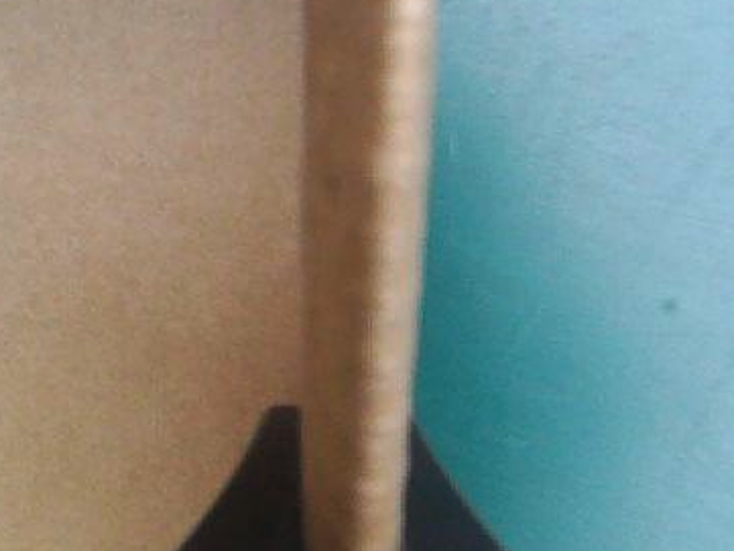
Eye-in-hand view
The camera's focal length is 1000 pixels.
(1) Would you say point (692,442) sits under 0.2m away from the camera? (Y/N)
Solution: N
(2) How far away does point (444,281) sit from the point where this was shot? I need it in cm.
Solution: It's about 29.0cm away.
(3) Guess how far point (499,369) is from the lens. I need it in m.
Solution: Looks like 0.289m.
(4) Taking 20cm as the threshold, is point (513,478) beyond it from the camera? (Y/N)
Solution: Y
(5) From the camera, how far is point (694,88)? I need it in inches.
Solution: 10.9in from the camera.
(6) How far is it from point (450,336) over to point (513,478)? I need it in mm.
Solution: Roughly 43mm.
